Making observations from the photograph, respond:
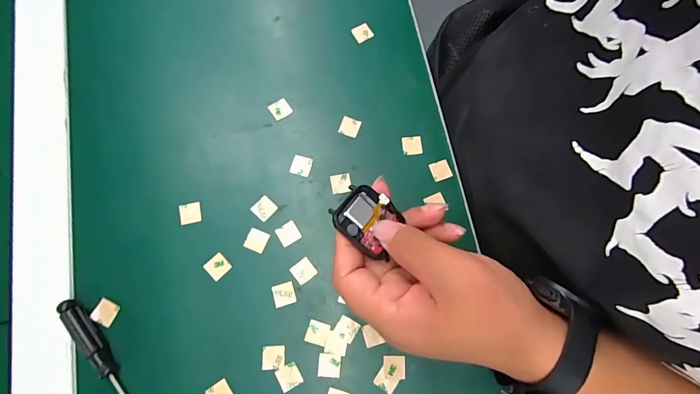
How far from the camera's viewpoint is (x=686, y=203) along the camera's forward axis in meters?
0.166

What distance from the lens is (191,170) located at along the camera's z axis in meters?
0.299

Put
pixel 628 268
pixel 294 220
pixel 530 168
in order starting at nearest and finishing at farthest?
pixel 628 268, pixel 530 168, pixel 294 220

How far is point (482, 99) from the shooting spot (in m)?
0.281

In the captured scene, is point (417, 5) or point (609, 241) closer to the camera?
point (609, 241)

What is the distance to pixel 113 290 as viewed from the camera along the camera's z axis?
27.3cm

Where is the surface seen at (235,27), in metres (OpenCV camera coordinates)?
(-0.099, -0.146, 0.331)

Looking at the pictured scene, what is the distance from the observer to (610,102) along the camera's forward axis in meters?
0.206

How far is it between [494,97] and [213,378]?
28.1 centimetres

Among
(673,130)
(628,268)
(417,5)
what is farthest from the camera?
(417,5)

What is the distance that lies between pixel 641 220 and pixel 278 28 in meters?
0.304

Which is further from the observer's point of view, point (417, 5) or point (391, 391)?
point (417, 5)

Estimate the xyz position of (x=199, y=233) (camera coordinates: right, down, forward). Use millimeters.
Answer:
(-113, 28, 285)

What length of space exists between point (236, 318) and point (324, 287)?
0.221 feet

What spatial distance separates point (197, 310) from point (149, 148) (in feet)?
0.434

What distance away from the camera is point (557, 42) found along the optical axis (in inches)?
9.25

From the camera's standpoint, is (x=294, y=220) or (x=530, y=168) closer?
(x=530, y=168)

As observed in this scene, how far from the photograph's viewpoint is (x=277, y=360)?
260 millimetres

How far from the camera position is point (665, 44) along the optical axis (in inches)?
6.78

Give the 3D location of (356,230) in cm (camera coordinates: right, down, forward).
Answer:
(0.4, 2.1, 23.2)

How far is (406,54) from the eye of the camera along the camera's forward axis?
12.88 inches

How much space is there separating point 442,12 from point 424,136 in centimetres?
112.1

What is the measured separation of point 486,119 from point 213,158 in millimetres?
212
